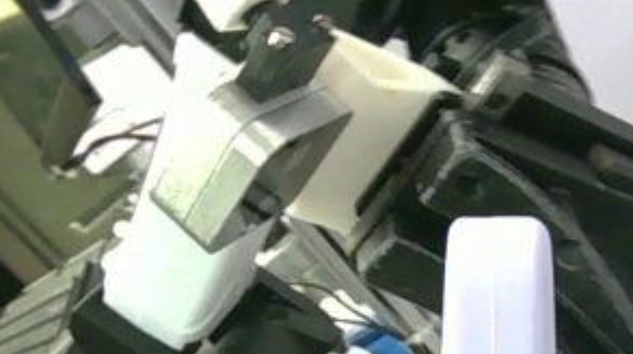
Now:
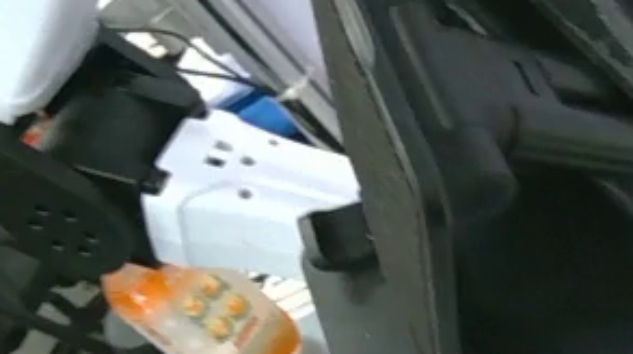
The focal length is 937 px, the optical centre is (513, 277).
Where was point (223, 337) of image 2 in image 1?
out of view
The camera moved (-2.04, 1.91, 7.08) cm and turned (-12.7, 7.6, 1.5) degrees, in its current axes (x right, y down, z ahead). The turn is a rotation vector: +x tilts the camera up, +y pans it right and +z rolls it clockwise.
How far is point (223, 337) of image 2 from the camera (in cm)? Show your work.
Match in image 1: out of view, so can't triangulate
Estimated depth ≈ 75.6 cm
